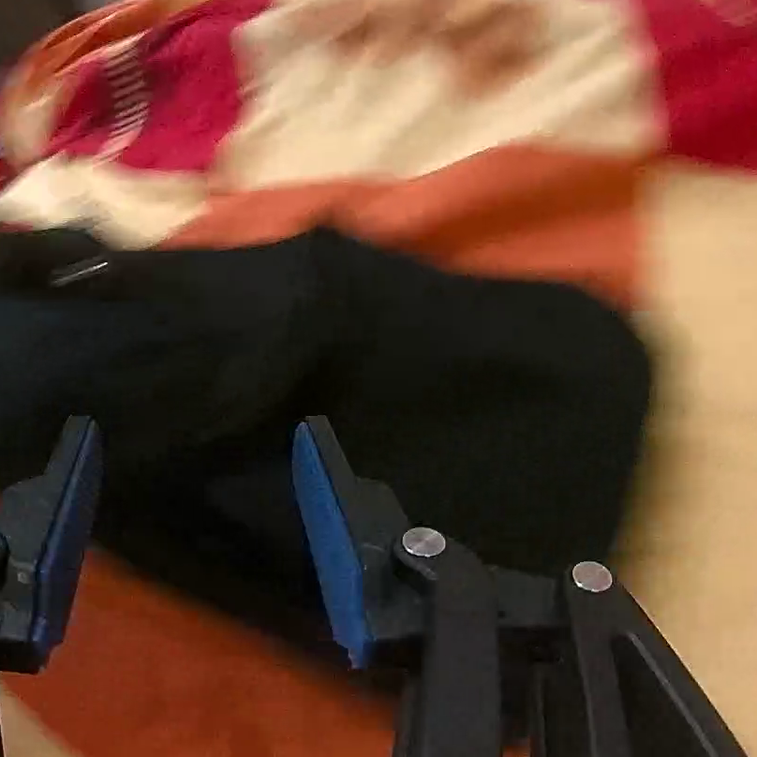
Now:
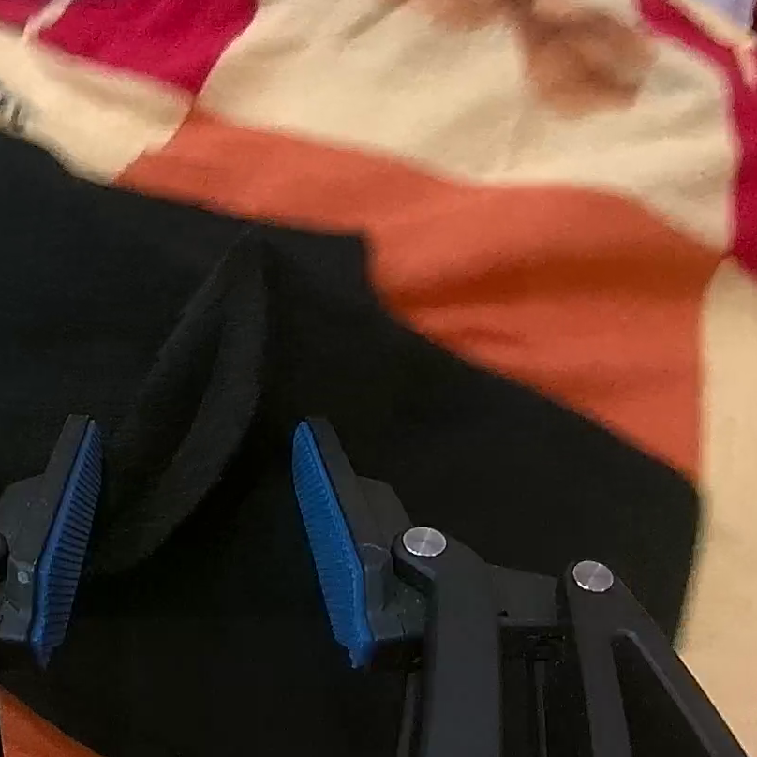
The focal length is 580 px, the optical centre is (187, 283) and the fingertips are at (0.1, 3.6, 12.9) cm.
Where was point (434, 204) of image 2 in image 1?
[387, 200]
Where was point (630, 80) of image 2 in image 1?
[535, 47]
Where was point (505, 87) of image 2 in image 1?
[434, 94]
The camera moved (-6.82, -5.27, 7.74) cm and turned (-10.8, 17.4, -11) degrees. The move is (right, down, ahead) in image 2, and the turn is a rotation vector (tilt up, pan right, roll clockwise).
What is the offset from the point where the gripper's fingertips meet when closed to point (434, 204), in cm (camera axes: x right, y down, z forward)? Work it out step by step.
Match in image 1: (387, 200)
Lens distortion: significant, but it mostly cancels in the depth
Corrected for the turn = (387, 200) rotated by (10.8, -17.4, 11) degrees = (230, 115)
Parallax in x = 230 - 434 = -204 px
Pixels from centre = 230 - 187 = 43 px
Depth = (focal length * move right - pixels from centre * move ahead) / parallax = (580 * (-6.82) - 43 * 7.74) / (-204) = (-3955.6 - 332.82) / (-204) = -4288.42 / (-204) = 21.0 cm
Right of the camera: about 9.6 cm
Down from the camera: about -3.1 cm
Offset = (right, down, depth) - fingertips = (9.6, -3.1, 21.0) - (0.1, 3.6, 12.9) = (9.5, -6.7, 8.1) cm
Between the fingers? no
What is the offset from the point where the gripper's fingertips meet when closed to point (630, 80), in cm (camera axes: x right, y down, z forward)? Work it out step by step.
Match in image 1: (535, 47)
Lens distortion: too large to triangulate
Depth: about 19.4 cm
Right of the camera: about 20.2 cm
Down from the camera: about -9.3 cm
Offset = (right, down, depth) - fingertips = (20.2, -9.3, 19.4) - (0.1, 3.6, 12.9) = (20.1, -12.9, 6.5) cm
Between the fingers? no
